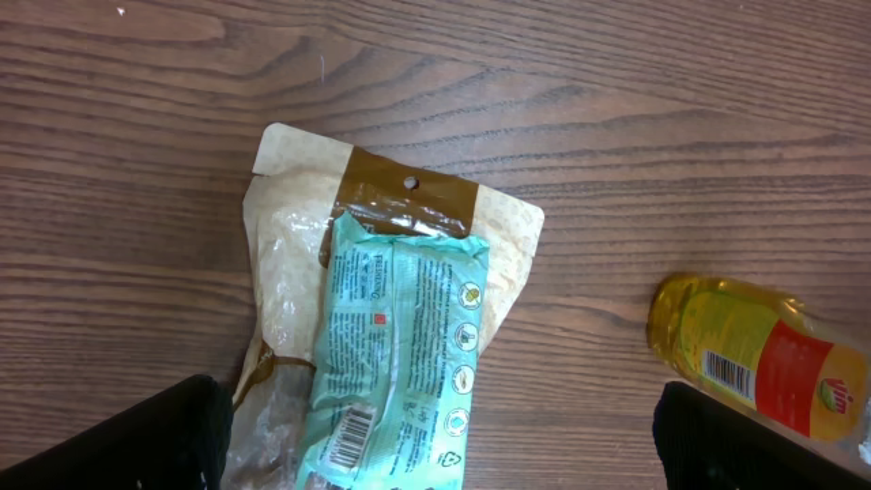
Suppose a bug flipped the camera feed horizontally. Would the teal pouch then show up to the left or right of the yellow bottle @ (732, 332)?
right
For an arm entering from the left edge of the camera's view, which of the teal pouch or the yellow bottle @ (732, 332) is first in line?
the teal pouch
